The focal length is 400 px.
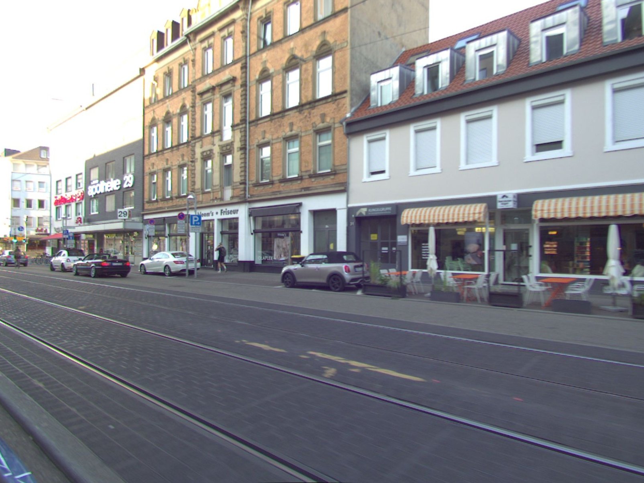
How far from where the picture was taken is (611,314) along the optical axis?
30.9 feet

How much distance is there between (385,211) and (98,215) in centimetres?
3264

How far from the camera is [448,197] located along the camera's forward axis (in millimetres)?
16272

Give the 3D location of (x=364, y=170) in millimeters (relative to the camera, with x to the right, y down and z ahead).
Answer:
(1989, -3259, 18958)

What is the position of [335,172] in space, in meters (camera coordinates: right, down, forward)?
(0.69, -3.34, 19.98)

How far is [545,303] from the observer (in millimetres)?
11320

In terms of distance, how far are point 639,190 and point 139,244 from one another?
32.8 meters

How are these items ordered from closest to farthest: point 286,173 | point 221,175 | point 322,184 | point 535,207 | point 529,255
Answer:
1. point 535,207
2. point 529,255
3. point 322,184
4. point 286,173
5. point 221,175

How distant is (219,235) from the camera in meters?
26.2

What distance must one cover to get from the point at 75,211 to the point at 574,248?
1817 inches

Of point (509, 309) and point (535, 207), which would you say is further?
point (535, 207)

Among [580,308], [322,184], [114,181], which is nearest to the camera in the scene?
[580,308]

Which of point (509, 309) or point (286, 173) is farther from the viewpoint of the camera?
point (286, 173)

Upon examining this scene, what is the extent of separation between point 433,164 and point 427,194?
1248 millimetres

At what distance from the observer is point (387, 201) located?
59.2ft

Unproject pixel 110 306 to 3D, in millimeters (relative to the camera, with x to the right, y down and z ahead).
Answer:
(-5135, 1527, 9580)

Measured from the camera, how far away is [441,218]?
15.9m

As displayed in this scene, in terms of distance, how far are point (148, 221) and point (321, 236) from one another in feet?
44.1

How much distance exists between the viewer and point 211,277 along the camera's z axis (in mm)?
21748

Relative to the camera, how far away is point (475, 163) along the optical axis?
1562cm

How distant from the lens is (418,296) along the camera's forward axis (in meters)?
13.2

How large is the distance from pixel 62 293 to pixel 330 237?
39.2 ft

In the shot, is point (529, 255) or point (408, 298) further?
point (529, 255)
